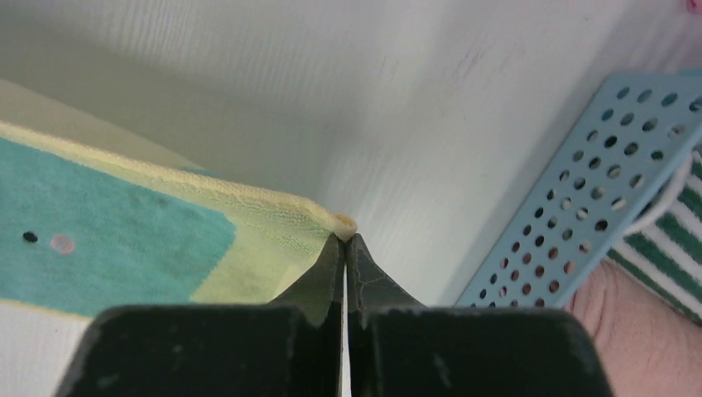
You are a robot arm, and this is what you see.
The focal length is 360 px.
1. Compute the depth of the spot at pixel (303, 87) in camera coordinates.
A: 221 millimeters
B: 426 millimeters
A
2. depth of the striped cloth at (670, 240)
A: 823 millimeters
B: 402 millimeters
C: 96 millimeters
D: 197 millimeters
D
3. Which is closer: the spot at pixel (563, 139), the spot at pixel (622, 150)?
A: the spot at pixel (622, 150)
B: the spot at pixel (563, 139)
A
4. From the viewpoint of this shot, is the spot at pixel (197, 264) under 500 millimeters away?
A: Yes
B: No
A
5. Compute the depth of the spot at pixel (679, 248) in camera coordinates.
A: 386 millimeters
B: 746 millimeters
C: 200 millimeters
D: 103 millimeters
C
6. Find the distance between the spot at pixel (55, 193) and the spot at pixel (303, 87).
A: 170 millimeters
B: 89 millimeters
A
7. At what distance from the camera does the spot at pixel (55, 193) appear?
A: 136 millimeters
B: 364 millimeters
C: 597 millimeters
D: 222 millimeters
D
